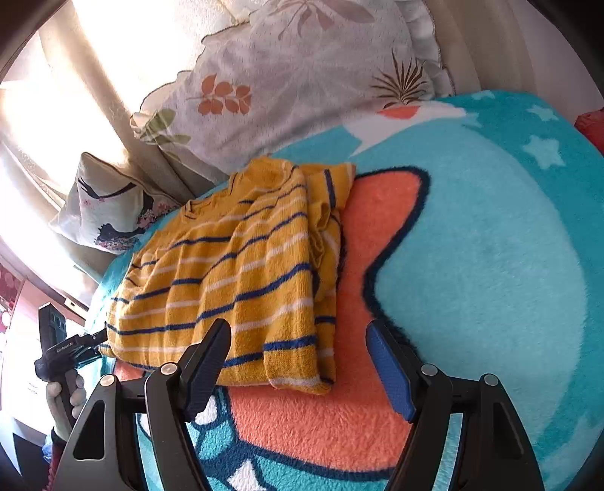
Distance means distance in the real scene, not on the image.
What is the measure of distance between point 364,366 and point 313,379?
0.03m

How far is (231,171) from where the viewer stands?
0.37 meters

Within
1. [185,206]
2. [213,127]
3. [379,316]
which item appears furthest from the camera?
[185,206]

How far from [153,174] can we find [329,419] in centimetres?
53.0

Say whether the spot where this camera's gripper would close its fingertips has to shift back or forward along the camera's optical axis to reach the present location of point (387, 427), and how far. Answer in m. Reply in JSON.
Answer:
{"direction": "back", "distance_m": 0.035}

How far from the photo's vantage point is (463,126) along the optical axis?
0.17 m

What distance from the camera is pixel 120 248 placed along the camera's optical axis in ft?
1.64

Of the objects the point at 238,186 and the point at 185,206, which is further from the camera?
the point at 185,206

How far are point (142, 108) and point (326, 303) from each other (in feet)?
1.33

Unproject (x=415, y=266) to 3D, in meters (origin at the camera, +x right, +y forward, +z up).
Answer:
(0.076, 0.138, -0.005)

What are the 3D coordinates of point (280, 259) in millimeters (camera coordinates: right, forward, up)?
(-12, 152, -1)

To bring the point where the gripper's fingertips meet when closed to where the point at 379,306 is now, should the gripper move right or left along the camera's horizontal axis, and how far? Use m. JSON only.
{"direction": "right", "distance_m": 0.050}

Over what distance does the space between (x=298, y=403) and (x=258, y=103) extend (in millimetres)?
325

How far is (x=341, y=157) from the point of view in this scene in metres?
0.24

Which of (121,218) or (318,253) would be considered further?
(121,218)

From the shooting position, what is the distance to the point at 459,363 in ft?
0.31

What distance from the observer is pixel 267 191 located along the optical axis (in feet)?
0.77

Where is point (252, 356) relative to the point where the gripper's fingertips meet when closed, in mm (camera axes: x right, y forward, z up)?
(-30, 4, -24)

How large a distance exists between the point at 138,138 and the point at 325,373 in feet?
1.46

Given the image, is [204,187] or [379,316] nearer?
[379,316]

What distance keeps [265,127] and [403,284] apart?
27.5cm

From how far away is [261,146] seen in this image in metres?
0.32

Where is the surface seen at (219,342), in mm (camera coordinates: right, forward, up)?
(-36, 96, -38)

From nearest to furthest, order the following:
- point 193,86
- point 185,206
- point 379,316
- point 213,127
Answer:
1. point 379,316
2. point 193,86
3. point 213,127
4. point 185,206

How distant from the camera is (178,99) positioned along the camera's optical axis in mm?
238

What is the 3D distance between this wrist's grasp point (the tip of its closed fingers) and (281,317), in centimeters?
1.2

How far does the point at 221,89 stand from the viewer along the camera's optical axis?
9.07 inches
